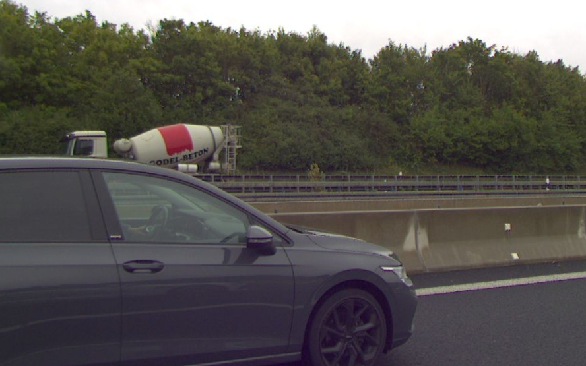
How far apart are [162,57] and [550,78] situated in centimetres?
3953

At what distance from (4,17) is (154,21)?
1151 centimetres

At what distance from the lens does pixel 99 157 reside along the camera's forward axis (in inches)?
1191

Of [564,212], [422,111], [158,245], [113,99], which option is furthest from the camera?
[422,111]

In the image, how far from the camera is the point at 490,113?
59909mm

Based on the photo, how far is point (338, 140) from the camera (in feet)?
170

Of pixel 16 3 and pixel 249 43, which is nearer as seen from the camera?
pixel 16 3

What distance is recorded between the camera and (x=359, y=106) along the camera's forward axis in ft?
187

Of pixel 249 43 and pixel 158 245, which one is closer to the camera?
pixel 158 245

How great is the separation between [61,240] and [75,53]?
163ft

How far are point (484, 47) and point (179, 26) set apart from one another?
31.1 metres

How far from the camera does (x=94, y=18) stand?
5027 centimetres

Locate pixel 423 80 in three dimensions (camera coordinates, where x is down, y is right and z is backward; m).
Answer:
(-9.86, 13.11, -64.53)

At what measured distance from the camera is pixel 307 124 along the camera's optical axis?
51517mm

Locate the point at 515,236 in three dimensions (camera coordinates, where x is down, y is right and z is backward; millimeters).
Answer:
(760, 3332, -9747)

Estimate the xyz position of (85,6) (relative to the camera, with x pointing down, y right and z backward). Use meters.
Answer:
(-13.62, -16.65, -51.81)

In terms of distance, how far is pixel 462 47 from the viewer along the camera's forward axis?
209 ft

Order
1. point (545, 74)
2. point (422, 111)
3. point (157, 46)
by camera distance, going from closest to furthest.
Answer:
point (157, 46)
point (422, 111)
point (545, 74)

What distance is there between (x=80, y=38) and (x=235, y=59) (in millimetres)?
12402

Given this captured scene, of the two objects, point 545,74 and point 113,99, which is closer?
point 113,99

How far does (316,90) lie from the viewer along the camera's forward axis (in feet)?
189

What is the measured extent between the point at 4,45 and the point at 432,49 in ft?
121

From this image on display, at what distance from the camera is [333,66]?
57.8m
